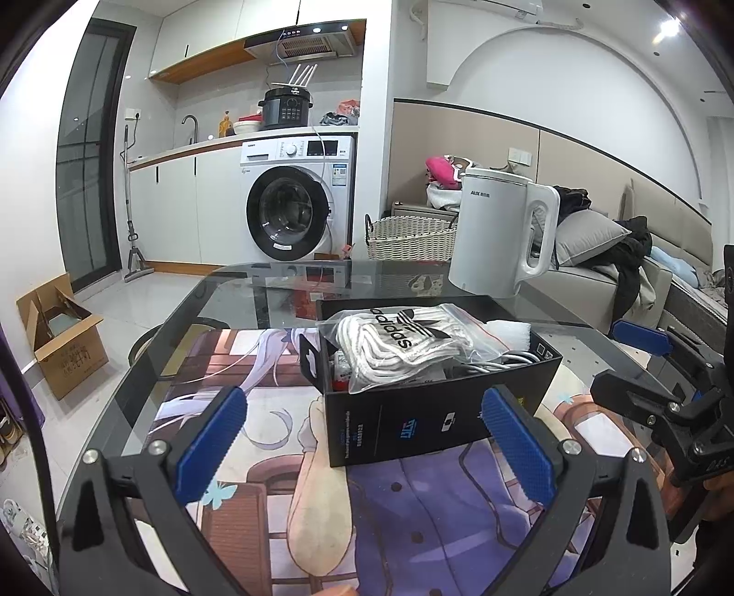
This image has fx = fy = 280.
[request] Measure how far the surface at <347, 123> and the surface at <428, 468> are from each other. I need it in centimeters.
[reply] 153 centimetres
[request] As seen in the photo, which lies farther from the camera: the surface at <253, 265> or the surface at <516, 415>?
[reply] the surface at <253, 265>
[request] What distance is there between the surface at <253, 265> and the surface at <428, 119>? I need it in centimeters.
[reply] 162 centimetres
